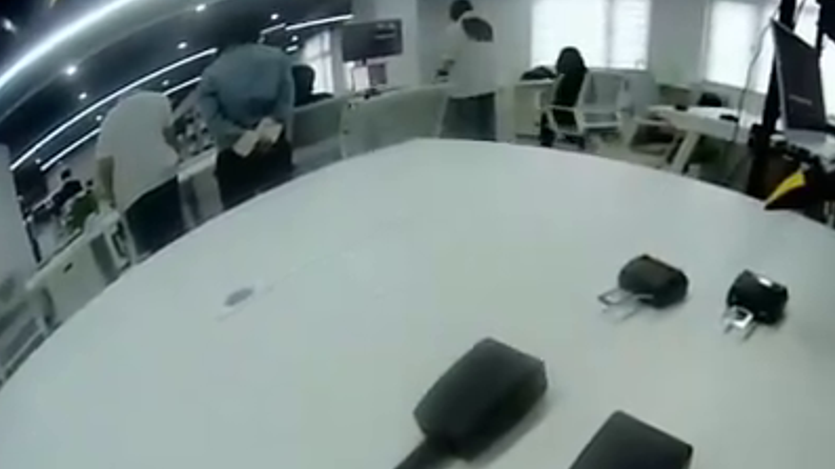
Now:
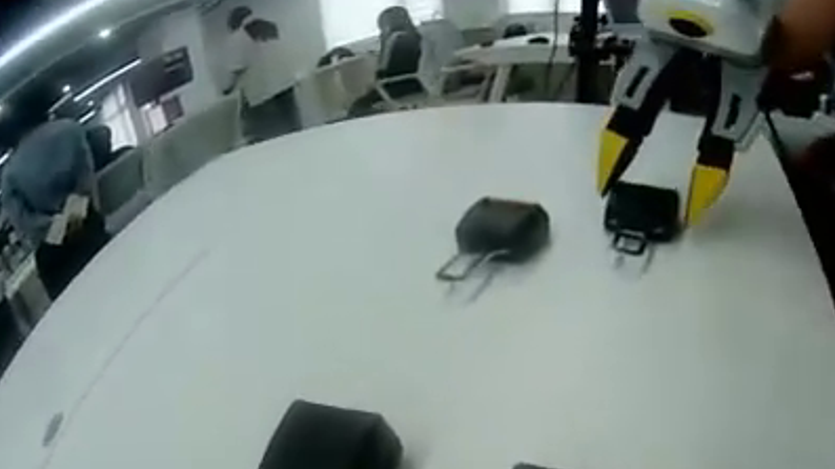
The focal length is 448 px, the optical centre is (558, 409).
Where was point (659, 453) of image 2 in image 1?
[708, 449]
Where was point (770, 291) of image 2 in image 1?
[832, 379]
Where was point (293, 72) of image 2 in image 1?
[497, 78]
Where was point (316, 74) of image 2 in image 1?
[517, 87]
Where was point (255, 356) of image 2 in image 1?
[449, 306]
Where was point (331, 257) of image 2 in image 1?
[521, 259]
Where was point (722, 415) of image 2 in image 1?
[760, 443]
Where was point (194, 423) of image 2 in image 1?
[388, 332]
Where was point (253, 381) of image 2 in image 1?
[445, 321]
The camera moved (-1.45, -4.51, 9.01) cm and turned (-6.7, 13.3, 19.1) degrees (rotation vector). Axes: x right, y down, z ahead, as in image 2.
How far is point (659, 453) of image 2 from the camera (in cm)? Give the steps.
In image 1: (708, 449)
Lens distortion: small
Corrected for the turn = (708, 449) rotated by (6.7, -13.3, -19.1) degrees = (597, 364)
Parallax in y = 364 - 453 = -89 px
Pixels from centre = 364 - 409 = -45 px
Depth = (focal length * move down - pixels from centre * move ahead) / parallax = (448 * (-4.51) - (-45) * 9.01) / (-89) = (-2020.48 - (-405.45)) / (-89) = -1615.03 / (-89) = 18.1 cm
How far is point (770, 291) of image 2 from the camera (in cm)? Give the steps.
In image 1: (832, 379)
Lens distortion: too large to triangulate
Estimated depth ~ 24.9 cm
